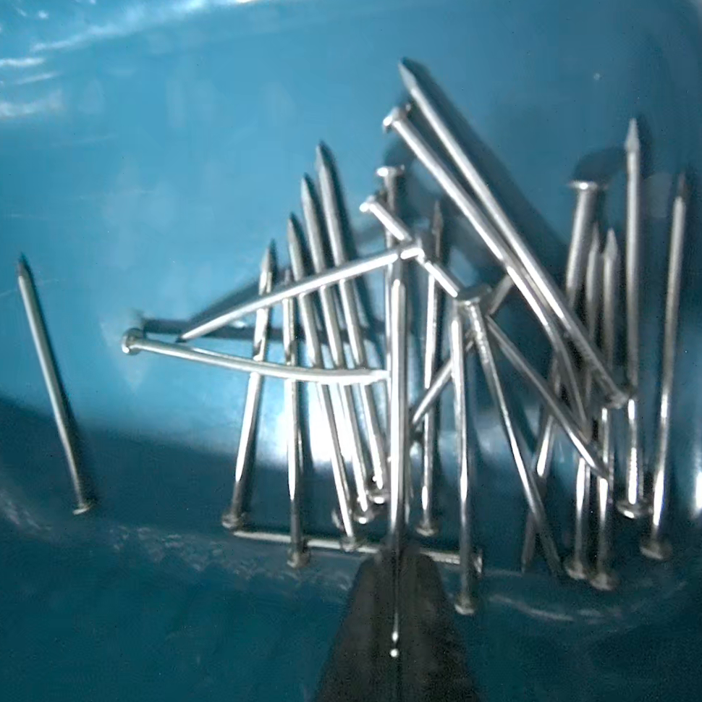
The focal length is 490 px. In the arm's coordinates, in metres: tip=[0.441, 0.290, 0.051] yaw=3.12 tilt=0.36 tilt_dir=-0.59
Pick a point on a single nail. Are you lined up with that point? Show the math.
Single nail: pixel (398, 391)
Where the gripper would land: (423, 494)
Offset right in the image ~ -0.006 m
Offset up in the image ~ 0.026 m
Image right, in the arm's axes = (cos(yaw), sin(yaw)) = (cos(3.12), sin(3.12)) = (-1.000, 0.022)
Image up, in the arm's axes = (-sin(yaw), cos(yaw)) = (-0.022, -1.000)
Move = offset right * image right + offset up * image up = -0.006 * (-1.000, 0.022) + 0.026 * (-0.022, -1.000) = (0.005, -0.026) m
New position = tip + move = (0.441, 0.290) + (0.005, -0.026) = (0.446, 0.264) m
Distance to move = sqrt(0.005**2 + (-0.026)**2) = 0.026 m
Lined up (within 0.02 m)? 0.026 >= 0.02, so no
